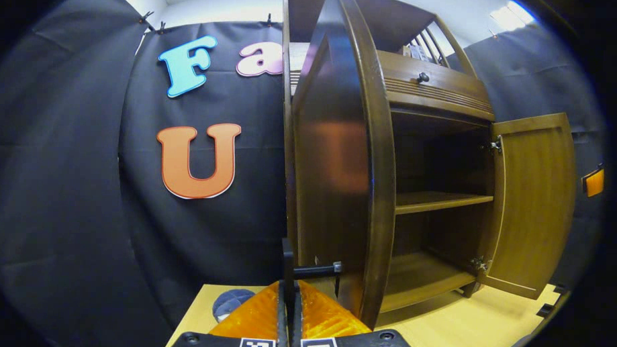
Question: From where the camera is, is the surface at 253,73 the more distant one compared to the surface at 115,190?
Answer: Yes.

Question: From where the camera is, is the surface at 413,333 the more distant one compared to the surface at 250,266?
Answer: No.

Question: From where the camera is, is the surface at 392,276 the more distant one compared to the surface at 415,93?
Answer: Yes.

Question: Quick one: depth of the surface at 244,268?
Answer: ~70 centimeters.

